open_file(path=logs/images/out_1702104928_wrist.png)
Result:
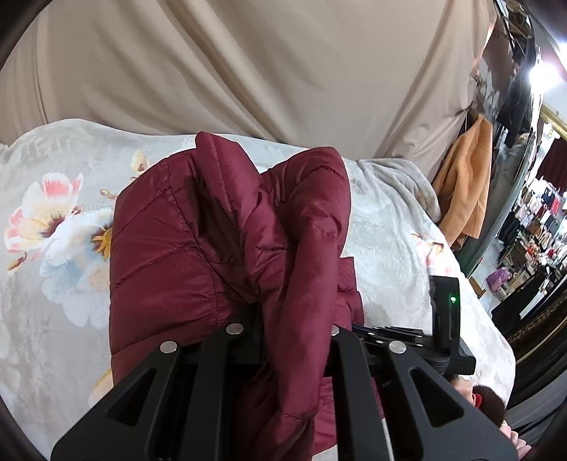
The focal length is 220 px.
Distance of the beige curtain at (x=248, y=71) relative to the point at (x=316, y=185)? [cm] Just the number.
38.9

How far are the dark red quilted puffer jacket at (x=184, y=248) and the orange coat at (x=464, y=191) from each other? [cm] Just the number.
80.8

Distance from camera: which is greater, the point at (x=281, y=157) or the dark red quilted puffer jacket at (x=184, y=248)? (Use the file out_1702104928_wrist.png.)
point at (x=281, y=157)

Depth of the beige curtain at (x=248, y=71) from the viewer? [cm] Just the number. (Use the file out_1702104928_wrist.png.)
34.8

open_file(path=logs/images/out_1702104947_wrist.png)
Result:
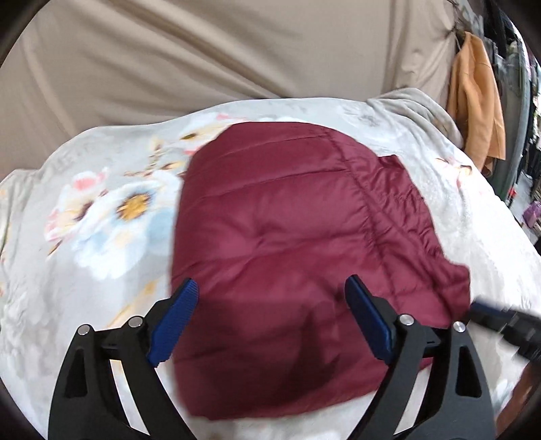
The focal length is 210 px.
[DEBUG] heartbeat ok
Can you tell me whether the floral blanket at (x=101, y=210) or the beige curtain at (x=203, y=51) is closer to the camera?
floral blanket

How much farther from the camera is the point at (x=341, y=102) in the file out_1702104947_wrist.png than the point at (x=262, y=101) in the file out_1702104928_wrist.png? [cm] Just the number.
8.8

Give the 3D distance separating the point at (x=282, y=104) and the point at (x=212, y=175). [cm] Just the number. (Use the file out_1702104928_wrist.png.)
41.6

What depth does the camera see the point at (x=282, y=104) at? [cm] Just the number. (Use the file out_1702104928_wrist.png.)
44.1

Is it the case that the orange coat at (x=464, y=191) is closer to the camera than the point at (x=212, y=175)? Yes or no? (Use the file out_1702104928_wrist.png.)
no

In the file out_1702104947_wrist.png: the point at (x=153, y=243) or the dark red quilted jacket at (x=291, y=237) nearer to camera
dark red quilted jacket at (x=291, y=237)

